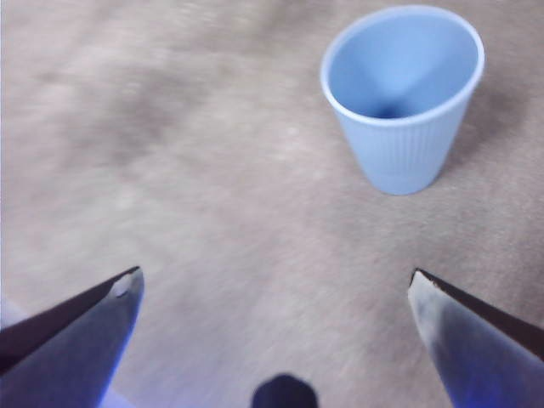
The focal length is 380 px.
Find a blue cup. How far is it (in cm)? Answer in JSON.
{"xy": [401, 71], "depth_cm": 25.5}
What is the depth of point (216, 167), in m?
0.348
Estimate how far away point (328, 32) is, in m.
0.379
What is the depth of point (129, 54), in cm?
46.0
